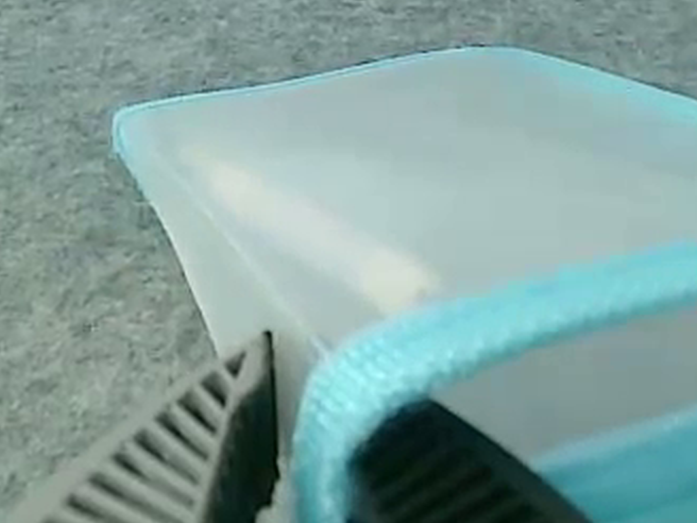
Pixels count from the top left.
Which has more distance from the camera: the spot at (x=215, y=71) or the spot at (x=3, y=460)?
the spot at (x=215, y=71)
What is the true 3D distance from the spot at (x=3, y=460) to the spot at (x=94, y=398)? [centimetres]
2.2 centimeters
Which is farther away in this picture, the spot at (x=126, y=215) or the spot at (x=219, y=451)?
the spot at (x=126, y=215)
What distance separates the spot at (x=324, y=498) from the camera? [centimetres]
10.9 centimeters
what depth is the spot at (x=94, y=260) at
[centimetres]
24.7 centimeters
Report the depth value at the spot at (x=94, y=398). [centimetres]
22.2 centimeters
